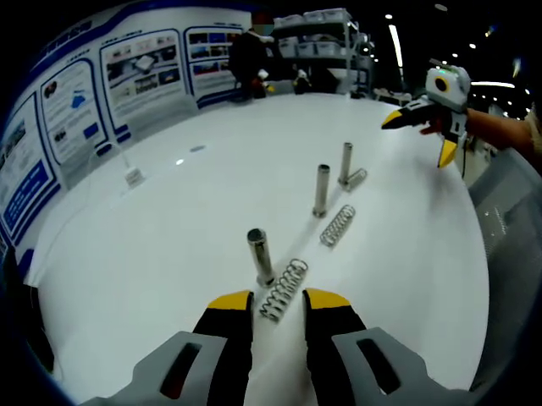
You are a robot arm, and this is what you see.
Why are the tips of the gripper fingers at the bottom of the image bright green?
The tips of those gripper fingers are not green but yellow.
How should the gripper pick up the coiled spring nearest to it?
It should close gently across the middle of the coil so that the spring is neither crushed nor flung away.
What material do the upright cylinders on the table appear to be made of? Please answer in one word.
Metal
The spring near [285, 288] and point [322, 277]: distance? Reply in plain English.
Approximately 3.2 cm.
